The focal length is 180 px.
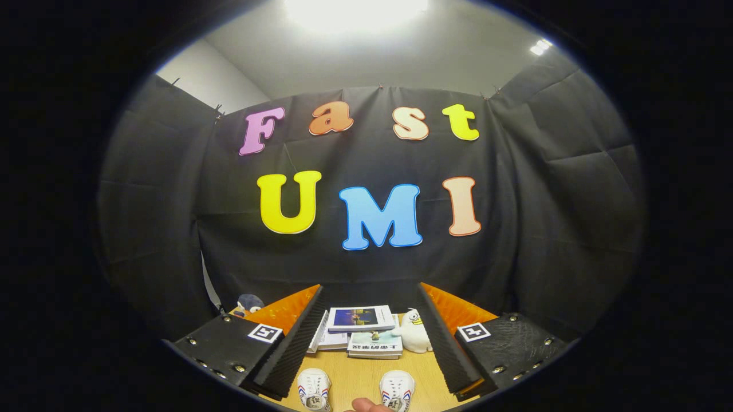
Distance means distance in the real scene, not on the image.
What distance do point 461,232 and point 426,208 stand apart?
19.9 cm

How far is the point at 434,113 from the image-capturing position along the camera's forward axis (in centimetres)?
76.0

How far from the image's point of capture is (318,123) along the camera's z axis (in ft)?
2.49

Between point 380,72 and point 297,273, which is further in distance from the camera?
point 380,72

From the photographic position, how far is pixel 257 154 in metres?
0.74

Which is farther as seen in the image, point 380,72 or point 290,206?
point 380,72

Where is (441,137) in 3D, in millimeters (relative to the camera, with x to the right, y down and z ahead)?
(325, -381, 755)

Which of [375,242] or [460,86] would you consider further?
[460,86]

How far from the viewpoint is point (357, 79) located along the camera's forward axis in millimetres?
1354

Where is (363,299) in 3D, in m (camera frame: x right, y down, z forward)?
(-0.037, 0.458, 0.717)

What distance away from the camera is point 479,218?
0.72 m

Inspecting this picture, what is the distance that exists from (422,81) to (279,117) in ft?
4.75

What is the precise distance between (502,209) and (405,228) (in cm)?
47.0

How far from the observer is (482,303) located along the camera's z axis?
670 mm

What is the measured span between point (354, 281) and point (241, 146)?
0.96 meters

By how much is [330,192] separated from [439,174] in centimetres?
46.6

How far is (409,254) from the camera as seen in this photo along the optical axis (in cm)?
72.8

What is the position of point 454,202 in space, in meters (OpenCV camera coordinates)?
(0.348, -0.027, 0.725)

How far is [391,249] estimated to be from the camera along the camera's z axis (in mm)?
729

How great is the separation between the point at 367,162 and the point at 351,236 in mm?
355

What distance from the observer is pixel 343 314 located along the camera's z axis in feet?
1.77
